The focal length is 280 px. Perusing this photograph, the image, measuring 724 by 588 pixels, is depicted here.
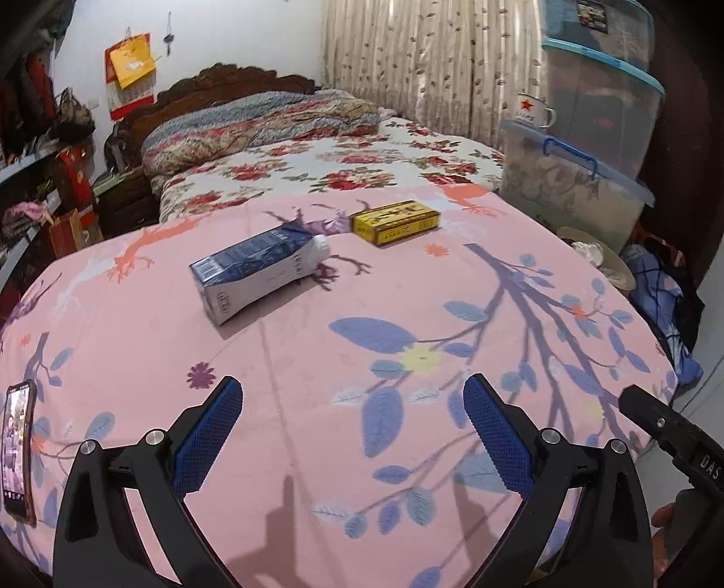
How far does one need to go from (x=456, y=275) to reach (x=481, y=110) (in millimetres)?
1397

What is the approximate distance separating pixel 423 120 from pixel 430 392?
5.964ft

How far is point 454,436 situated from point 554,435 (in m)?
0.123

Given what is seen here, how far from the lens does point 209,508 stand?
12.4 centimetres

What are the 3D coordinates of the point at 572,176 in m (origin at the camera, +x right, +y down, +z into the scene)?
(0.536, -0.316, 0.472)

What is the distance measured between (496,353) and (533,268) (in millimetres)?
190

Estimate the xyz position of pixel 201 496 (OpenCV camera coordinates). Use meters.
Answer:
(-0.100, 0.125, 0.129)

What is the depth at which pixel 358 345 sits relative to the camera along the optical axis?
22.8 cm

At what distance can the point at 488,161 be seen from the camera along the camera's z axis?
3.397 ft

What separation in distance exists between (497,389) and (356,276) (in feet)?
0.598

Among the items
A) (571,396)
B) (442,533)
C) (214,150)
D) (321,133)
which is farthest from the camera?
(321,133)

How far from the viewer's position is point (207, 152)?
104.7 cm

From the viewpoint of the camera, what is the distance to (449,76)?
1105mm

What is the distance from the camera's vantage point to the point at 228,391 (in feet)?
0.322

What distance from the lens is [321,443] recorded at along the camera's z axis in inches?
6.58

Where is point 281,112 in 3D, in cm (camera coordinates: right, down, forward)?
(-49.0, -128.6, 149.4)

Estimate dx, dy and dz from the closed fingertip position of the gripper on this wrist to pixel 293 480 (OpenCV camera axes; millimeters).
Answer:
(-38, 76, 16)

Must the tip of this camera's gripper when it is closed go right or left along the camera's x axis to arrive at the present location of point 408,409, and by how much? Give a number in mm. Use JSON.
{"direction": "right", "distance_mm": 39}

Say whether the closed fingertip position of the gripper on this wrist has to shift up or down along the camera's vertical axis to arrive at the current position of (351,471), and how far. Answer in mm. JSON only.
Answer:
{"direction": "down", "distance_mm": 71}

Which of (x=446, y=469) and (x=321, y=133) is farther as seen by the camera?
(x=321, y=133)

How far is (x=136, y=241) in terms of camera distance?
38.3 centimetres

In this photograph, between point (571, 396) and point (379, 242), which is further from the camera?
point (379, 242)

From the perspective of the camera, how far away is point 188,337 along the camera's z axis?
0.225 meters

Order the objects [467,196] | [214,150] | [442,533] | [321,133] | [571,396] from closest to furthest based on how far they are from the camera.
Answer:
[442,533] < [571,396] < [467,196] < [214,150] < [321,133]

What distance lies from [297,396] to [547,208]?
75.2cm

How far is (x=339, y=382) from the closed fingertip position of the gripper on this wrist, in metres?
0.076

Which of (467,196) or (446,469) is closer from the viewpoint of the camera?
(446,469)
